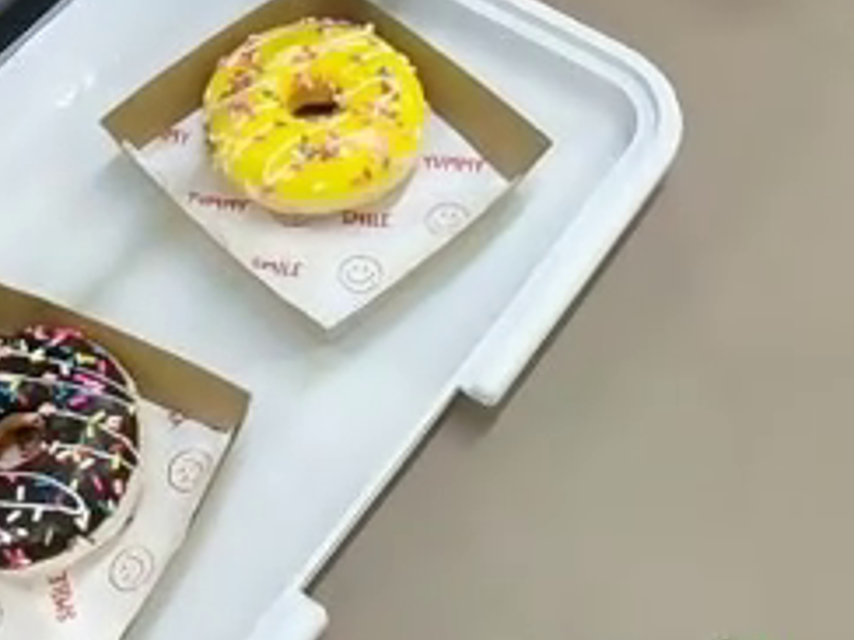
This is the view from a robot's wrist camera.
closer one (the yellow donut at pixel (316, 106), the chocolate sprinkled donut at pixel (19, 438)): the chocolate sprinkled donut
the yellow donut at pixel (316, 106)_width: 0.090 m
